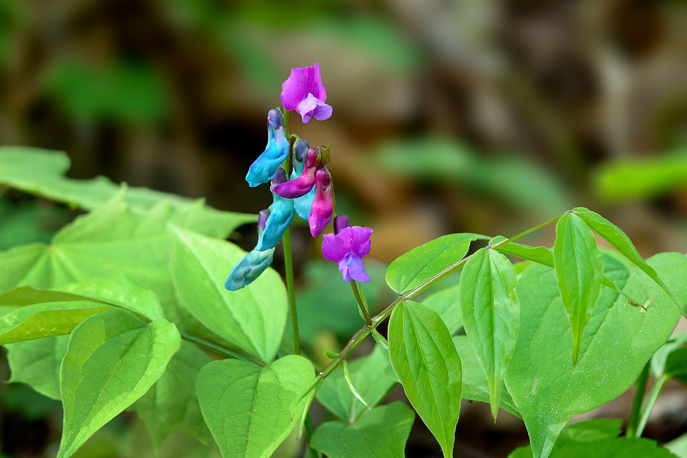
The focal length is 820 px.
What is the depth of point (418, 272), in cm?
18.0
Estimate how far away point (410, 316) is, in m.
0.170
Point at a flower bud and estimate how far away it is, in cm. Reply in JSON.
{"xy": [270, 151], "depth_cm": 18.7}
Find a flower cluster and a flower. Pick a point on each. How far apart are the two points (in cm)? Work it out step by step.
Flower cluster: at (298, 187), depth ≈ 18.0 cm
Flower: at (276, 215), depth ≈ 18.6 cm
Gap in the image plane ≈ 0.8 cm
Depth gap = 18.6 − 18.0 = 0.6 cm
Distance = √(gap in the image plane² + depth gap²) = √(0.8² + 0.6²) = 1.0 cm
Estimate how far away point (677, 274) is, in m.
0.186
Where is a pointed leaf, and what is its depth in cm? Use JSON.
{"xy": [490, 314], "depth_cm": 16.0}
